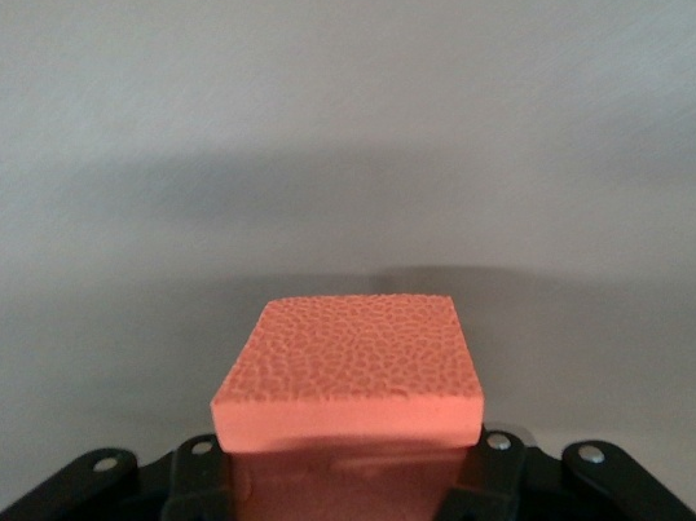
Before the grasp: does the orange block at pixel (353,371) fit within a 10 cm grip aperture?
yes
Range to the orange block at pixel (353,371)? No need to be exact.
12 cm
